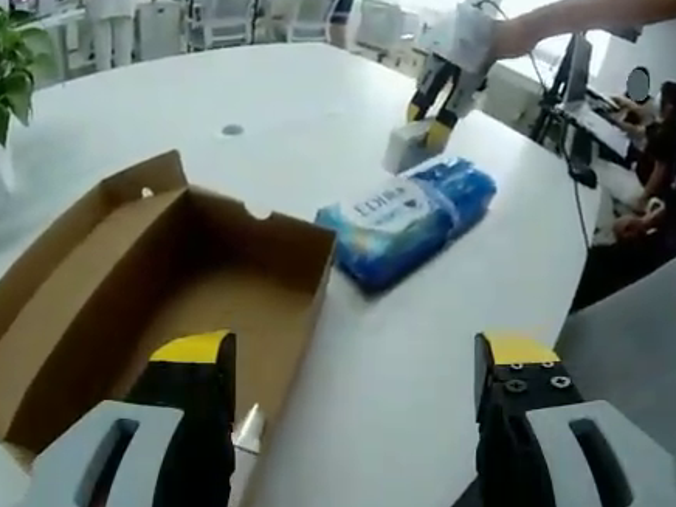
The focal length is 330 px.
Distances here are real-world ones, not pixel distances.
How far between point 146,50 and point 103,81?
7.521 ft

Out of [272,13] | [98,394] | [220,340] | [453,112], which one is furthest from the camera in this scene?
[272,13]

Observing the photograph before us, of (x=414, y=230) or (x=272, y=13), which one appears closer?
(x=414, y=230)

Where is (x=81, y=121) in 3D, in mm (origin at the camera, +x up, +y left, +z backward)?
(240, 536, -483)

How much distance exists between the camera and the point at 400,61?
3498 mm

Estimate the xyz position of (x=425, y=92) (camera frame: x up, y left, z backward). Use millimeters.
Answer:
(211, -117, -388)

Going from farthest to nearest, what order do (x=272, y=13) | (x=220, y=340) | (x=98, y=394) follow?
1. (x=272, y=13)
2. (x=98, y=394)
3. (x=220, y=340)

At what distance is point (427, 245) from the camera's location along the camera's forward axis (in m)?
0.37

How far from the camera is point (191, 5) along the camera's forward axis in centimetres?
217.3

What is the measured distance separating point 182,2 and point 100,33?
35.33 inches

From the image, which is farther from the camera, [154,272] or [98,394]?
[154,272]

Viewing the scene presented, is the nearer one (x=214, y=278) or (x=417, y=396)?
(x=417, y=396)

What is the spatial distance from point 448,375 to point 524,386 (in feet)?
0.79

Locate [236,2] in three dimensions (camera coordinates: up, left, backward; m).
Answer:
(2.155, 0.935, -2.166)

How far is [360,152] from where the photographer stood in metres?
0.55

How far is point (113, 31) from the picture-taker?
5.537ft

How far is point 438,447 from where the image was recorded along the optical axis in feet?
0.80

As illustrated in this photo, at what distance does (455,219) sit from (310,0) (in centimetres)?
298.0

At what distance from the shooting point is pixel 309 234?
283 mm

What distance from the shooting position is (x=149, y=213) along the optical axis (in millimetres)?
267

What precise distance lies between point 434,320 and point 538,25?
1.220 feet

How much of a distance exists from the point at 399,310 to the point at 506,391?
0.27 meters

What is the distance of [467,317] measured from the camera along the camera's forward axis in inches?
13.65
